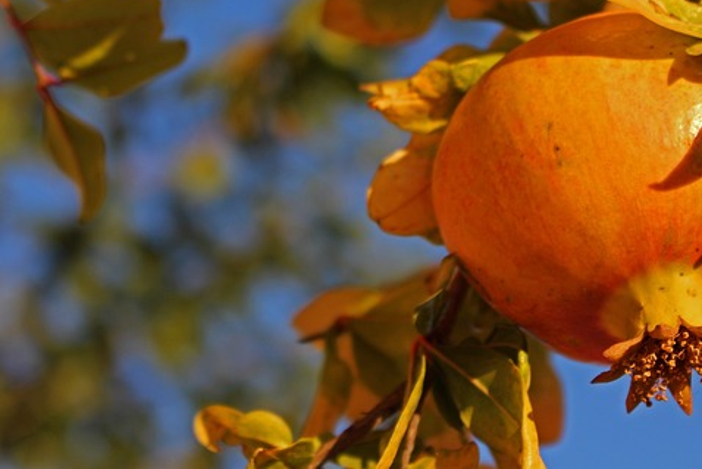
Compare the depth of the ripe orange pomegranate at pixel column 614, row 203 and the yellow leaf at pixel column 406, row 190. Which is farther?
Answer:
yellow leaf
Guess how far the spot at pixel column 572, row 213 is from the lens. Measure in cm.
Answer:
37.8
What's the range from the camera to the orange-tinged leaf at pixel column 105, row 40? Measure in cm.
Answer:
51.2
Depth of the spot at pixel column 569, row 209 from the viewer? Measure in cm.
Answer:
37.8
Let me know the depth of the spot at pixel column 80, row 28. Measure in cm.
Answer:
51.1
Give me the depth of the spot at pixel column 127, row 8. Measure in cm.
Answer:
51.0
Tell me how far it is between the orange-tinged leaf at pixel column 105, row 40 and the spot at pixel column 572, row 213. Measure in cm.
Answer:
18.3
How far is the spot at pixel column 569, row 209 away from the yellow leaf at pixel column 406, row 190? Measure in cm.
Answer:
6.7
